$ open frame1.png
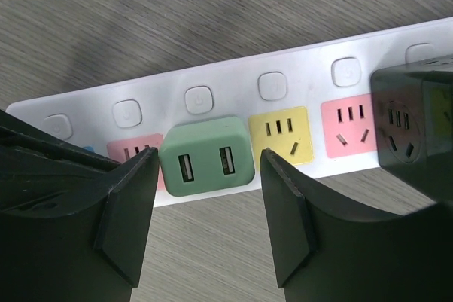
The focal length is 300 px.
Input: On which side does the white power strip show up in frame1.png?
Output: right
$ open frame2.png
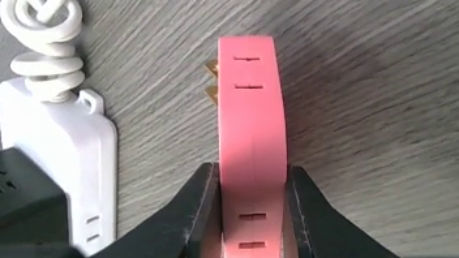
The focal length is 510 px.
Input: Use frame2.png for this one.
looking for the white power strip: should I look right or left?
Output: left
